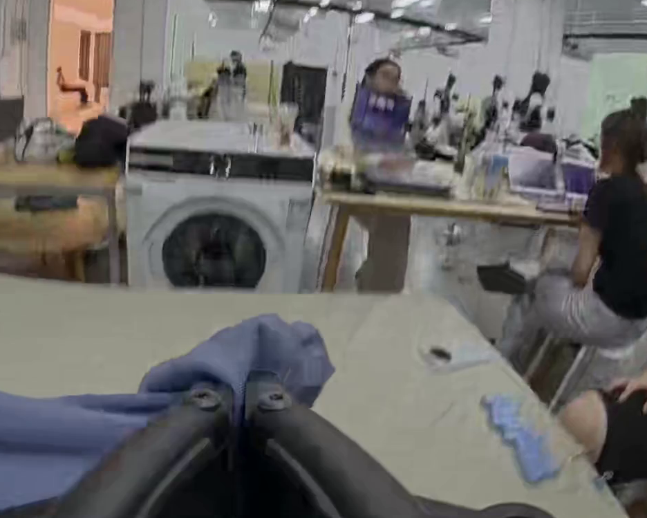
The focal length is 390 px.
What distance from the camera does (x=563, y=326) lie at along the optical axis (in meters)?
1.200

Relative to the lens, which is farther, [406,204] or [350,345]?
[406,204]

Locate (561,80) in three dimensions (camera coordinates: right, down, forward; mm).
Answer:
(3993, -2622, 5261)

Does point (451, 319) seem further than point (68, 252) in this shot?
No

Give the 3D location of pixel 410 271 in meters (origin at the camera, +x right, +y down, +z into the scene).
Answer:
(0.574, 0.088, 2.563)

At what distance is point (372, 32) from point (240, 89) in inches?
150.06

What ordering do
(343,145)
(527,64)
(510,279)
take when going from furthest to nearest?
(527,64), (343,145), (510,279)

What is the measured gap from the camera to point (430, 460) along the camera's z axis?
0.558 metres

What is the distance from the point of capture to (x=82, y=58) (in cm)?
468.4

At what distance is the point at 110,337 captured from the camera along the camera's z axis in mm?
674

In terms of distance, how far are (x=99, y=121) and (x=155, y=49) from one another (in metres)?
4.924

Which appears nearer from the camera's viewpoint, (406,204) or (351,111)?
(406,204)

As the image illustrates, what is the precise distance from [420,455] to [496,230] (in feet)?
11.214

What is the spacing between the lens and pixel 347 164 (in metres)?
1.400

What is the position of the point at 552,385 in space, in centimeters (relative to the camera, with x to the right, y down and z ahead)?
(90.9, 50.5, 136.0)

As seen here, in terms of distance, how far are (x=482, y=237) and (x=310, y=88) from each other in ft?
16.815

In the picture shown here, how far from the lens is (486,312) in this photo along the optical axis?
2.177 m

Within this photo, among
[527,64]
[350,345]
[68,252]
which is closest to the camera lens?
[350,345]

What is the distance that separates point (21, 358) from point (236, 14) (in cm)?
760.3

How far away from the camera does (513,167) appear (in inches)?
61.49

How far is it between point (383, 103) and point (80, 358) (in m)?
1.677

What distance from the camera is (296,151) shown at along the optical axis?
1.185 m

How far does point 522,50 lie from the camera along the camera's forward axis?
16.657 ft
